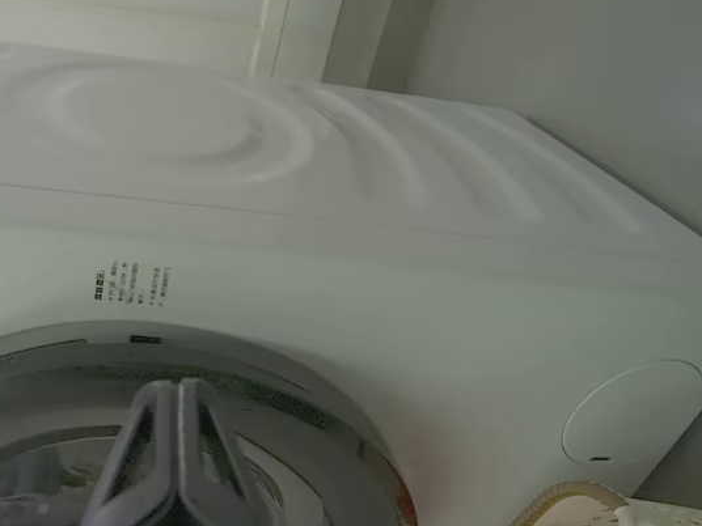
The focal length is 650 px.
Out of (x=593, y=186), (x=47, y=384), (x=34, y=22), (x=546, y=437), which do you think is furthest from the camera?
(x=34, y=22)

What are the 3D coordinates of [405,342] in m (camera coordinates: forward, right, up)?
(0.449, 0.032, -0.052)

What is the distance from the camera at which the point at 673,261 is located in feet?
1.70

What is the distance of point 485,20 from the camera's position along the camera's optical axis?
0.93 meters

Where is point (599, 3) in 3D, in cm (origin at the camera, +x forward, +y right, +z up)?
(74.1, 23.4, 25.6)

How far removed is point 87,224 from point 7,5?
34.54 inches

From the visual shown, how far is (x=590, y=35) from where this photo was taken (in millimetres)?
750

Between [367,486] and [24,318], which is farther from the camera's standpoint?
[367,486]

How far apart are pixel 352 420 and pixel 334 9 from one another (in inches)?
35.28

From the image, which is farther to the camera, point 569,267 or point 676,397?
point 676,397

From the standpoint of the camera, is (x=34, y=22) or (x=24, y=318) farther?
(x=34, y=22)

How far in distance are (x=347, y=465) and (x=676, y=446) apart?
0.29 m

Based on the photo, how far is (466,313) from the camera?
17.62 inches

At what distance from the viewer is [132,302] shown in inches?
14.91

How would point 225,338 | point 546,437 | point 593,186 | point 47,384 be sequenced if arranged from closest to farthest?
point 47,384
point 225,338
point 546,437
point 593,186

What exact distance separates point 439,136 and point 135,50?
2.223 feet

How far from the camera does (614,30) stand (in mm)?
718

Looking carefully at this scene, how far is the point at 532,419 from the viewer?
20.37 inches

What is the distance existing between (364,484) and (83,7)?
0.94m

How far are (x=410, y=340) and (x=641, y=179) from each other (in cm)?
32.8

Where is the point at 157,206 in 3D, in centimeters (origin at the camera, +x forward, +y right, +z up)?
(39.1, -11.8, 3.6)

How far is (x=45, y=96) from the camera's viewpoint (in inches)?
19.56

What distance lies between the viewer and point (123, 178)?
1.338 ft
